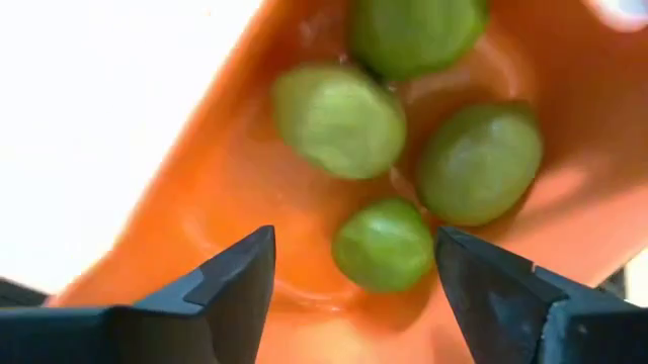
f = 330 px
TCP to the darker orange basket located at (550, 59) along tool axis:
5 cm.
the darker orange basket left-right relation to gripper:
Right.
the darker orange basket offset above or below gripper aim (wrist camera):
6 cm up.
